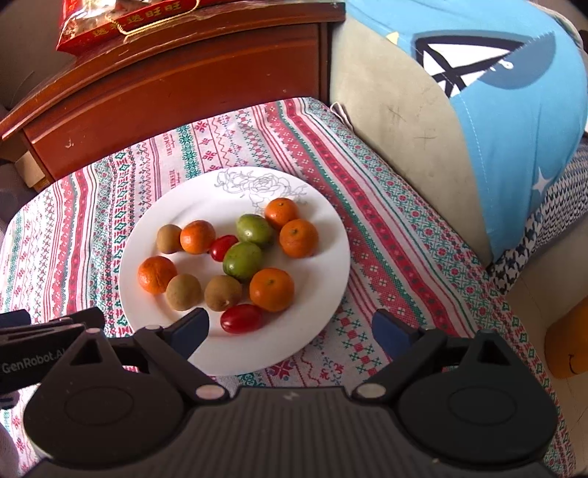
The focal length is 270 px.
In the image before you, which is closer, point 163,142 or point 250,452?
point 250,452

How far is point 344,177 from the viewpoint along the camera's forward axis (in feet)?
0.921

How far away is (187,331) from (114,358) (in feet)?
0.146

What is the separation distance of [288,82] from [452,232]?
292mm

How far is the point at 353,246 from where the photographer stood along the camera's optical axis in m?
0.238

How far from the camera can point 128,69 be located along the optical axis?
233mm

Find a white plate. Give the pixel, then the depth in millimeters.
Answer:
(323, 279), 212 millimeters

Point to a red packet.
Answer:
(121,18)

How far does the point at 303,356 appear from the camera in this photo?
189mm

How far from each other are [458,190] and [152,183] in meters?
0.335

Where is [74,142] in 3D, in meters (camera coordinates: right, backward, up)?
(-0.297, -0.270, 0.145)

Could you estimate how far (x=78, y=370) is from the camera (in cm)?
5.2

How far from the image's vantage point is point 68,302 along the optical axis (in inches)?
8.43

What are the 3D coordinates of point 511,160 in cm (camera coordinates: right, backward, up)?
(16.8, -14.9, 6.6)

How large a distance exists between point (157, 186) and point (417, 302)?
300 millimetres

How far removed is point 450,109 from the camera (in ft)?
0.603

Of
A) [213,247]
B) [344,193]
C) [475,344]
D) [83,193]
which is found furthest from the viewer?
[83,193]

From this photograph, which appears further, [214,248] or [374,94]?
[374,94]

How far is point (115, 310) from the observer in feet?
0.693
